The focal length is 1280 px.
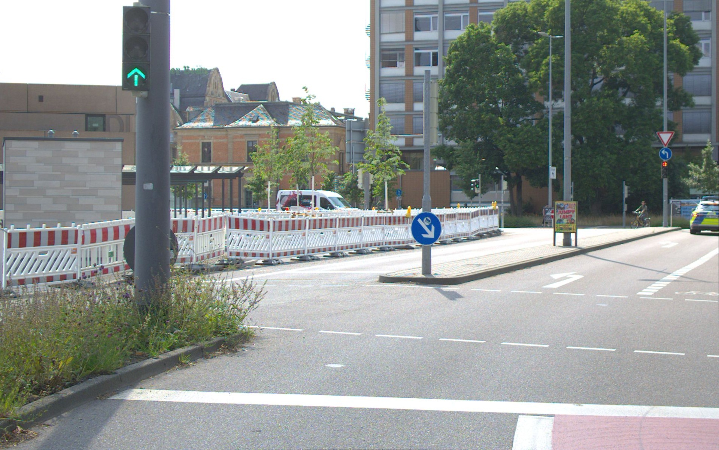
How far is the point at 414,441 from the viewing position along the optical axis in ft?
26.4

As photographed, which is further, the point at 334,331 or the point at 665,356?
the point at 334,331

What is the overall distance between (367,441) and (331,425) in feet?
2.14

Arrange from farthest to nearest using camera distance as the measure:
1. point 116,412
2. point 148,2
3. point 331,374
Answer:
point 148,2 → point 331,374 → point 116,412

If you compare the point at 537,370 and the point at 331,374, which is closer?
the point at 331,374

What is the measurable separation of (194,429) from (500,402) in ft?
8.32

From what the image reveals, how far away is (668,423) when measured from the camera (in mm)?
8958

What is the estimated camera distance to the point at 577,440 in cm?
821

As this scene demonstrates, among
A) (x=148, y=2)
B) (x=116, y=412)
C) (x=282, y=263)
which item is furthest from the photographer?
(x=282, y=263)

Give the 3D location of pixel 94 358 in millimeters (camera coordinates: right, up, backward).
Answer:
(-1943, -1009, -9474)

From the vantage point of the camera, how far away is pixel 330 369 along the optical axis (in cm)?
1123

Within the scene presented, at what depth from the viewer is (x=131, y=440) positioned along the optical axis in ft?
25.7

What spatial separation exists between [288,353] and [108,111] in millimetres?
57347

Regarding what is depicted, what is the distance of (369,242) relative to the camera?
36.0m

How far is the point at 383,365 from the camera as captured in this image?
455 inches

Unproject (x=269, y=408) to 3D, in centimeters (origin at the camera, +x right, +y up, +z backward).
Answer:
(-62, -132, -908)

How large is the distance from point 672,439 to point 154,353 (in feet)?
15.3

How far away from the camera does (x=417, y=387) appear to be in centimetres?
1037

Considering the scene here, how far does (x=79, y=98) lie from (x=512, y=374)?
5886 cm

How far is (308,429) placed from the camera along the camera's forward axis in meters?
8.31

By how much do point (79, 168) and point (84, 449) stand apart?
23486 mm

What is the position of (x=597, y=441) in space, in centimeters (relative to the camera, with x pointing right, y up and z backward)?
(155, -142, -830)
